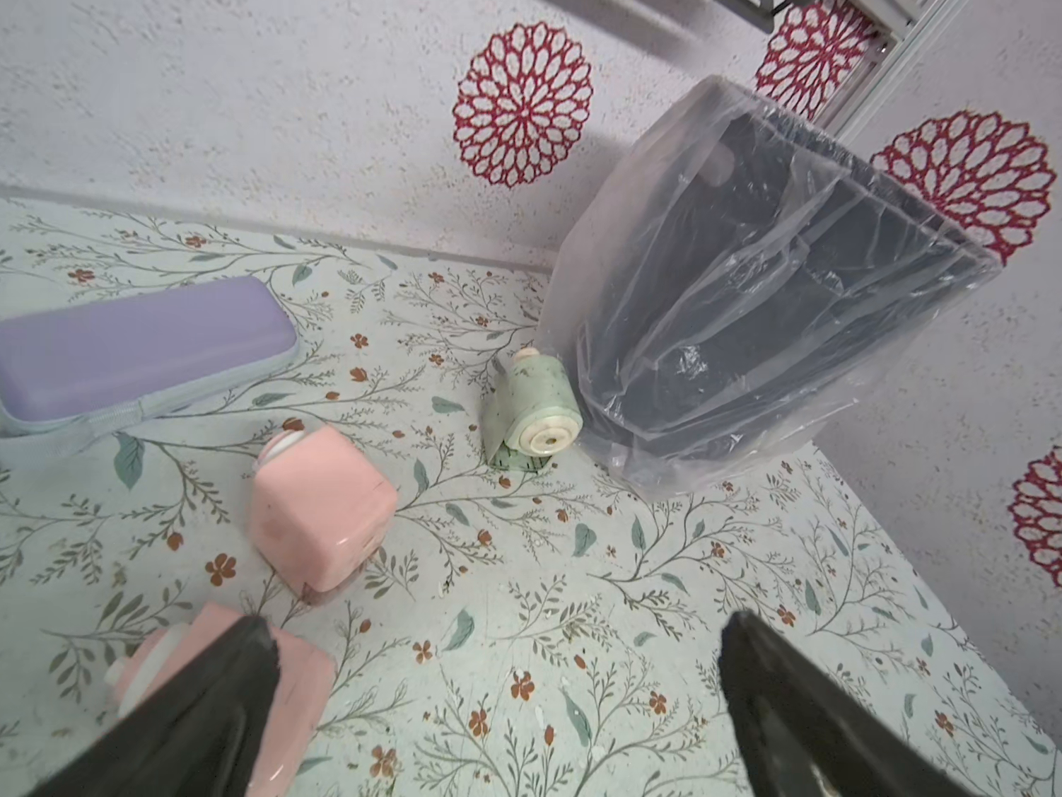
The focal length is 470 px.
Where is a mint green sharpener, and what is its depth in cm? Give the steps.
Position in the image: (533, 412)
Edges: (531, 348), (531, 469)
Size in pixels = 469 - 348 = 121 px
Physical size: about 10.0 cm
Depth = focal length * physical size / size in pixels = 470 * 10.0 / 121 = 38.8 cm
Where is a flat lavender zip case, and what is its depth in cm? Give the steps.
Position in the image: (135, 345)
Edges: (104, 301), (143, 420)
Size in pixels = sqrt((143 - 104)^2 + (420 - 301)^2) = 125 px
Physical size: about 7.4 cm
Depth = focal length * physical size / size in pixels = 470 * 7.4 / 125 = 27.8 cm
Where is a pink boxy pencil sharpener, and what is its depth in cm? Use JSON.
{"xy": [322, 515], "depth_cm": 24.0}
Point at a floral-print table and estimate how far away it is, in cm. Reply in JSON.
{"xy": [598, 647], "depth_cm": 33.2}
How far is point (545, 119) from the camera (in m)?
0.542
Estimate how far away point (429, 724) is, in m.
0.266
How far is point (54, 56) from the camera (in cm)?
37.5
